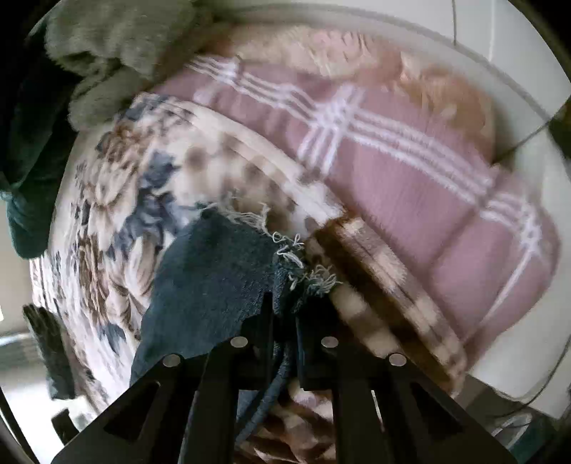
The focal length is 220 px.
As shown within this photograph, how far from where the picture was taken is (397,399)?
43 mm

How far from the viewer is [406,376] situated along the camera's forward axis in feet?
0.162

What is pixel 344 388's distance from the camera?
1.91 inches

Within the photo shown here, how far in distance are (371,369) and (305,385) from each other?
0.85 inches

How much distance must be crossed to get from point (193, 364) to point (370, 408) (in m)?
0.057

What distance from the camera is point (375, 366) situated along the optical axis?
0.059 metres

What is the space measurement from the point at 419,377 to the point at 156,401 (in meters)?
0.077

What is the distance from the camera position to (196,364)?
0.063m

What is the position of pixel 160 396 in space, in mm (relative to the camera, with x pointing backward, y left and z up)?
(-44, 35, -43)

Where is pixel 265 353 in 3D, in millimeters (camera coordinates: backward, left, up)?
(-68, 6, -37)

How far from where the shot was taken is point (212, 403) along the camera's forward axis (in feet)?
0.142

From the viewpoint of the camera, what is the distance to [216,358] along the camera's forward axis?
6.1 centimetres

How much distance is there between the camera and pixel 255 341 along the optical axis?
0.072m

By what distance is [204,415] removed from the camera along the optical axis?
3.9 centimetres

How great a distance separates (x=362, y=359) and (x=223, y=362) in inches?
1.74

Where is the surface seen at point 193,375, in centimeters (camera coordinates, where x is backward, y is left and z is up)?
(-5.8, 2.9, -4.3)

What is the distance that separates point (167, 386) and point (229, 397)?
0.065ft
